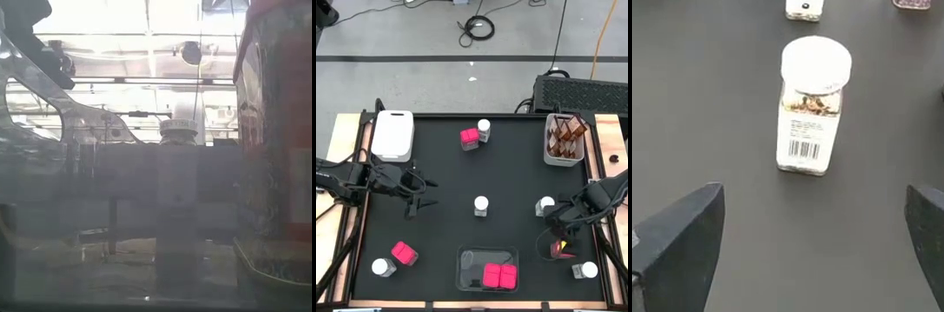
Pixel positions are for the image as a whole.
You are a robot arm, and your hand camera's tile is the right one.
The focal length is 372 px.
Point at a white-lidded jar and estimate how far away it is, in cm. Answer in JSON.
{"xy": [810, 104], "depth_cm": 24.5}
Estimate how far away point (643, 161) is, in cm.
31.0
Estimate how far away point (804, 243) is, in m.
0.271
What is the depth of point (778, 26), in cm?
43.7
